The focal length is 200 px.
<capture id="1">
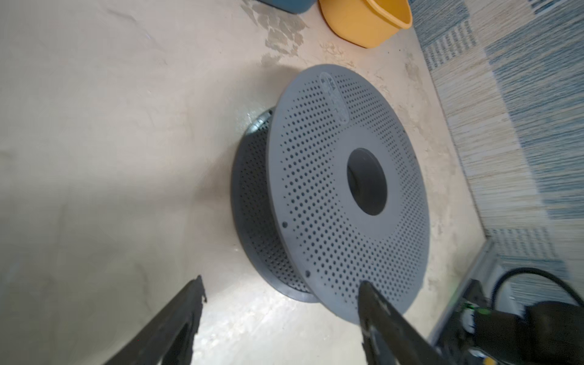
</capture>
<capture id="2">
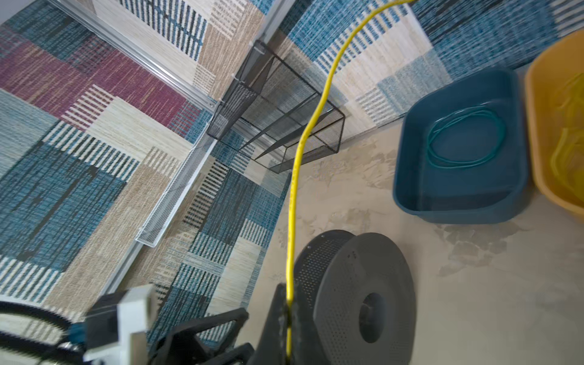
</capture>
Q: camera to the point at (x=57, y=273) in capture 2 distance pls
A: Around 0.527 m
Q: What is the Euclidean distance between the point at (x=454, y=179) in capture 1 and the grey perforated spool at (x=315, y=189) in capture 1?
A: Around 0.510 m
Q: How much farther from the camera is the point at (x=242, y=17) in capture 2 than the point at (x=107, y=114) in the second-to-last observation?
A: 0.344 m
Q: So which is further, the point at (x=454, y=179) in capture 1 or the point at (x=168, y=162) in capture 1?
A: The point at (x=454, y=179) in capture 1
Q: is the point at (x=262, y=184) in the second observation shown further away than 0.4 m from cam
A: Yes
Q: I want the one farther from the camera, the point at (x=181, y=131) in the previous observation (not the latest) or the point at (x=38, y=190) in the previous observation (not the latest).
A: The point at (x=181, y=131) in the previous observation (not the latest)
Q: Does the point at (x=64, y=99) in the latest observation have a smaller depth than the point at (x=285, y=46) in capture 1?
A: No
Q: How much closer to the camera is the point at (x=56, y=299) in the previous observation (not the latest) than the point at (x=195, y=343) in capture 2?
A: 0.127 m
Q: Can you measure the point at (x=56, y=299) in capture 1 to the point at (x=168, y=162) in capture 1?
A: Around 0.092 m
